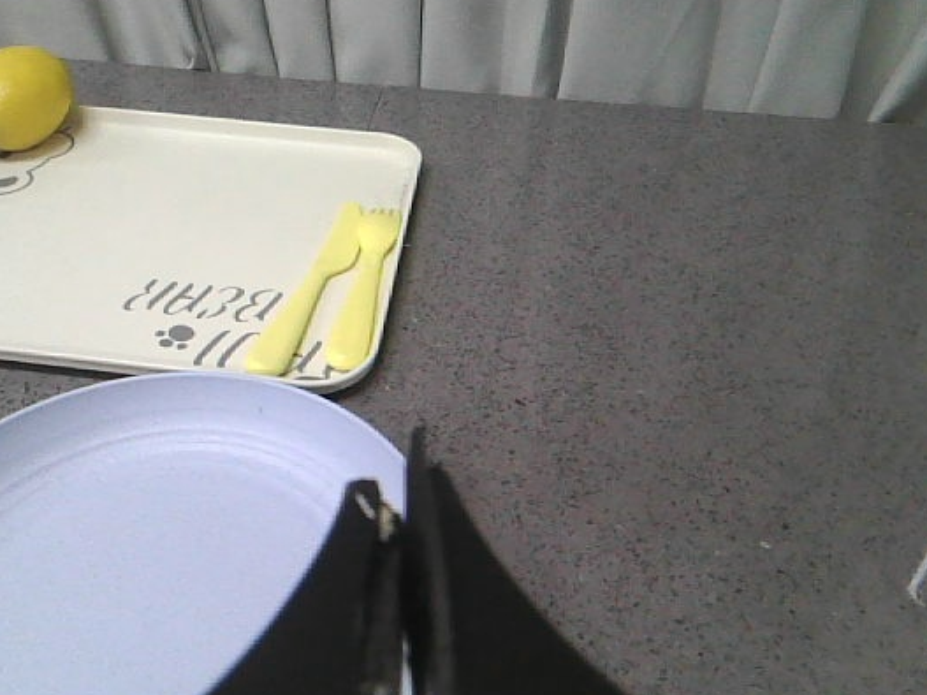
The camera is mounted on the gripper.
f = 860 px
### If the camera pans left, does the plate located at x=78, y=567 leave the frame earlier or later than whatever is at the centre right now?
later

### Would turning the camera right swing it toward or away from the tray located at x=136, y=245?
away from

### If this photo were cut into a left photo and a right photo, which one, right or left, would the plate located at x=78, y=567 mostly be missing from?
right

